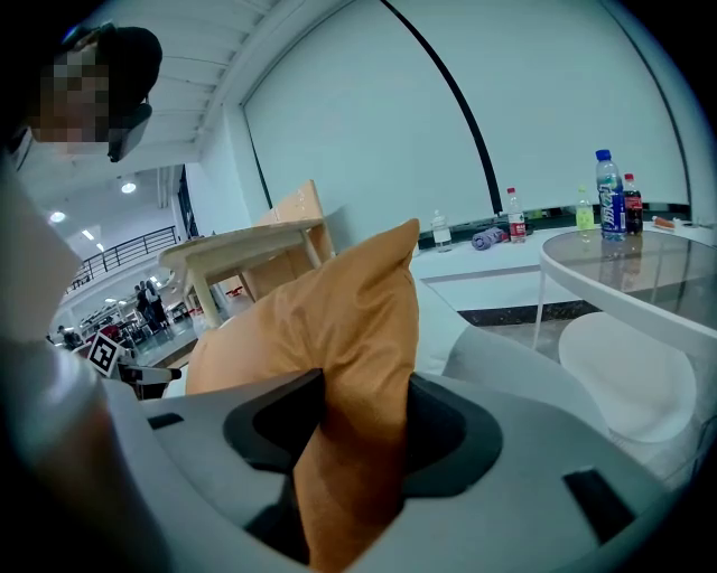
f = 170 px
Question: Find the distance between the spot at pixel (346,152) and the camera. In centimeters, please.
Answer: 93.2 centimeters

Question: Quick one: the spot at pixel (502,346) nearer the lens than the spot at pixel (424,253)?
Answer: yes

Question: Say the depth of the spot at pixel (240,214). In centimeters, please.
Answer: 143.4 centimeters

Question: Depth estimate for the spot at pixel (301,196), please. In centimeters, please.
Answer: 95.7 centimeters

